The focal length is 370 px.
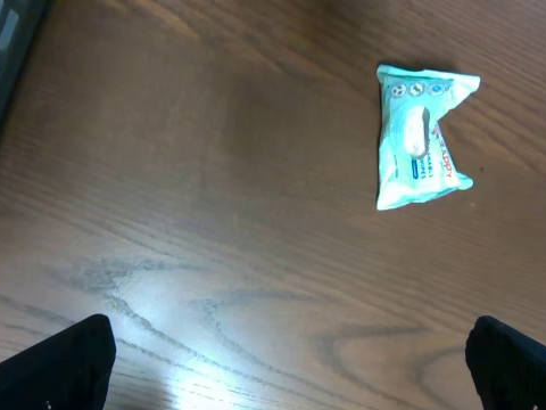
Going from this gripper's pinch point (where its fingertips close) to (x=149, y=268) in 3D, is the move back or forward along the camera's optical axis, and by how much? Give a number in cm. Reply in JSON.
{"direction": "forward", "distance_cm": 21.8}

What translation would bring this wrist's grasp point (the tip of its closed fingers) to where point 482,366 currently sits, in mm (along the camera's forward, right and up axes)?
(-9, 47, -5)

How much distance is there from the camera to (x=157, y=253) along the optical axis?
1.028 feet

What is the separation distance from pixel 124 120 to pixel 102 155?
0.110 ft

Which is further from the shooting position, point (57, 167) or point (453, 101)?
point (453, 101)

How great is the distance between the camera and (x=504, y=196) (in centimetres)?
35.7

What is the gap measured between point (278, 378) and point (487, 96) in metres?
0.34

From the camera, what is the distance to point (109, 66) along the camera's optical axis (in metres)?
0.30

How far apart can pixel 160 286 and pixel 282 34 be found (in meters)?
0.24

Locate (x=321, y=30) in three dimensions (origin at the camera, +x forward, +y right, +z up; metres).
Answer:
(0.328, 0.044, 0.156)

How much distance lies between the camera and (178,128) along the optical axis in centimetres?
31.4

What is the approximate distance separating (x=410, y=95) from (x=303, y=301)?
0.21 m

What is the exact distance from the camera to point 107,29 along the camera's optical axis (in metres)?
0.30

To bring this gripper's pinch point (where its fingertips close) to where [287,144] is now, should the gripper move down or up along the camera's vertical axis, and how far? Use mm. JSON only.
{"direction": "up", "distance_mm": 88}

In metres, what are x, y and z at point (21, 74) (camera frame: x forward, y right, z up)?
(0.297, -0.198, 0.102)

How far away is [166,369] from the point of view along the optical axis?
31.7cm

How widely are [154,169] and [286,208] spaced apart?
11.6 cm

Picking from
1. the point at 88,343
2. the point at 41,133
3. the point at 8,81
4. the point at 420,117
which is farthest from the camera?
the point at 420,117

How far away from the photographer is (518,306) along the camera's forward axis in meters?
0.36

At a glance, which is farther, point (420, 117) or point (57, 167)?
point (420, 117)

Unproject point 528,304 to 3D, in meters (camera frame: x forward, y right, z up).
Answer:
(0.364, 0.263, -0.102)

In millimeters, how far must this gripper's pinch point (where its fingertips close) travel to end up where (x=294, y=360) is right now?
260

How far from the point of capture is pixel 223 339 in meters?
0.32

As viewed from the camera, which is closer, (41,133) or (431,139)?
(41,133)

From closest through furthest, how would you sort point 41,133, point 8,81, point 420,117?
point 8,81 < point 41,133 < point 420,117

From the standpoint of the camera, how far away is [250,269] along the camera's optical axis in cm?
32.4
